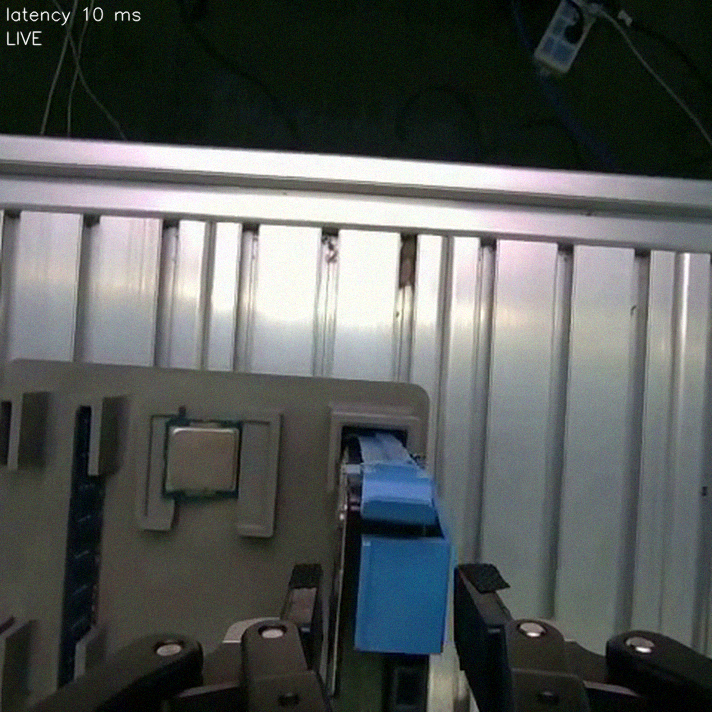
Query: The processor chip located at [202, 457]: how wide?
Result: Approx. 33 millimeters
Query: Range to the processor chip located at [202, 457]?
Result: Approx. 275 millimeters
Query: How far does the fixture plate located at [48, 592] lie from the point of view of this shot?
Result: Approx. 282 millimeters
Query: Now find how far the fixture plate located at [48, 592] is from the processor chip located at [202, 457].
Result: Approx. 102 millimeters
